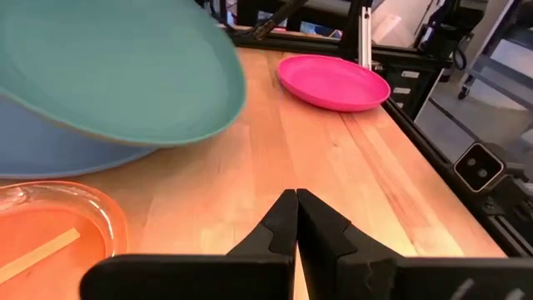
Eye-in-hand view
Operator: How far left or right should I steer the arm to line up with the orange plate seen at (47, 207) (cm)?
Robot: left by 19.5cm
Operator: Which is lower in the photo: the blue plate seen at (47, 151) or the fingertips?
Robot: the fingertips
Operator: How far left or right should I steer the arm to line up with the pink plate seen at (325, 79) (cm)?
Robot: right by 9.1cm
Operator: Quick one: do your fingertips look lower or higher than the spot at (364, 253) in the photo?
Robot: higher
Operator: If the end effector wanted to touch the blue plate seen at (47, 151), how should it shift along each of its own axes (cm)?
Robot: left by 23.1cm / down by 3.4cm / forward by 15.2cm
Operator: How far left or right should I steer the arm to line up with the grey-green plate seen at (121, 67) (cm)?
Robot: left by 14.9cm
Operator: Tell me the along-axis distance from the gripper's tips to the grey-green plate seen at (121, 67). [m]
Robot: approx. 0.166m
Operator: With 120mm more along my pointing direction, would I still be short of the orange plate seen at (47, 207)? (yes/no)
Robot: no
